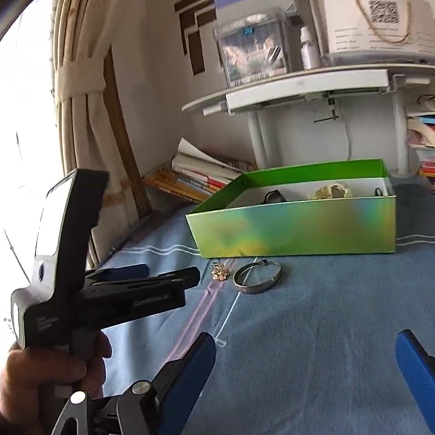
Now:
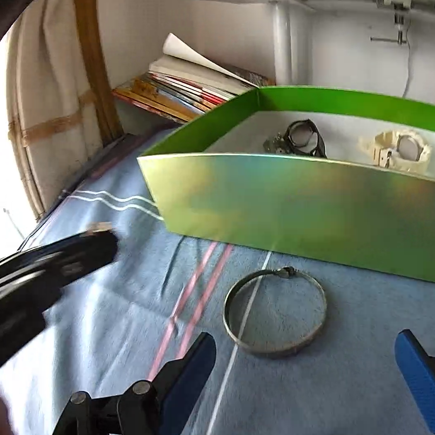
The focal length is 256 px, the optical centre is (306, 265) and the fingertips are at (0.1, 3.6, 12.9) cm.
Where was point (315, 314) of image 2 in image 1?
[275, 274]
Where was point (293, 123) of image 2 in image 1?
[268, 193]
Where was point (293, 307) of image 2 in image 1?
[266, 274]
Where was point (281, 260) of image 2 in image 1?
[262, 259]
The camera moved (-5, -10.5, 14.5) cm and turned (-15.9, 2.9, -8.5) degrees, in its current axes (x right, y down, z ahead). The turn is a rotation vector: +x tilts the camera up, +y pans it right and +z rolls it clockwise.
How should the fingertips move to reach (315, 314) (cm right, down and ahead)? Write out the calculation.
Match in image 1: (275, 274)
Lens distortion: small
Without the rotation = (275, 274) rotated by (15.9, -2.9, 8.5) degrees = (265, 196)
Shift in y = 196 − 314 = -118 px
Pixels from centre = 196 − 265 = -69 px
Depth = (focal length × move down − pixels from centre × move ahead) ÷ shift = (256 × (-10.5) − (-69) × 14.5) ÷ (-118) = (-2688 − (-1000.5)) ÷ (-118) = -1687.5 ÷ (-118) = 14.3 cm
Right of the camera = (x − centre x) × depth ÷ focal length = (315 − 306) × 14.3 ÷ 256 = 0.5 cm
Down from the camera = (y − centre y) × depth ÷ focal length = (314 − 265) × 14.3 ÷ 256 = 2.7 cm
Offset = (right, down, depth) − fingertips = (0.5, 2.7, 14.3) − (0.1, 3.6, 12.9) = (0.4, -0.9, 1.4) cm
Between the fingers? no
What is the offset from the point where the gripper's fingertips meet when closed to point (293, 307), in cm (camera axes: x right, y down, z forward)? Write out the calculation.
Match in image 1: (266, 274)
Lens distortion: small
Without the rotation = (266, 274) rotated by (15.9, -2.9, 8.5) degrees = (256, 194)
Shift in y = 194 − 307 = -113 px
Pixels from centre = 194 − 265 = -71 px
Depth = (focal length × move down − pixels from centre × move ahead) ÷ shift = (256 × (-10.5) − (-71) × 14.5) ÷ (-113) = (-2688 − (-1029.5)) ÷ (-113) = -1658.5 ÷ (-113) = 14.7 cm
Right of the camera = (x − centre x) × depth ÷ focal length = (293 − 306) × 14.7 ÷ 256 = -0.7 cm
Down from the camera = (y − centre y) × depth ÷ focal length = (307 − 265) × 14.7 ÷ 256 = 2.4 cm
Offset = (right, down, depth) − fingertips = (-0.7, 2.4, 14.7) − (0.1, 3.6, 12.9) = (-0.8, -1.2, 1.8) cm
Between the fingers? no
